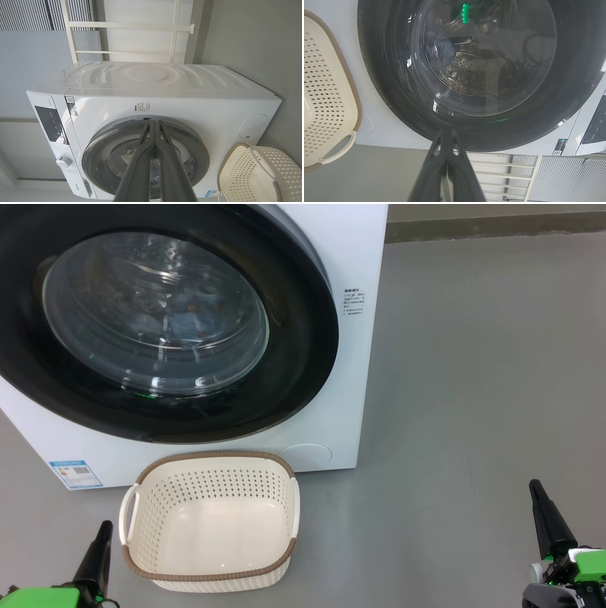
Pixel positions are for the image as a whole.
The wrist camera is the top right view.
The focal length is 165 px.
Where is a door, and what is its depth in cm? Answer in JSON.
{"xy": [575, 88], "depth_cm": 30.7}
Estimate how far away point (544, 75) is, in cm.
33.1
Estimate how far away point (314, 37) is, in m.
0.35
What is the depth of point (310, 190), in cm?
41.3
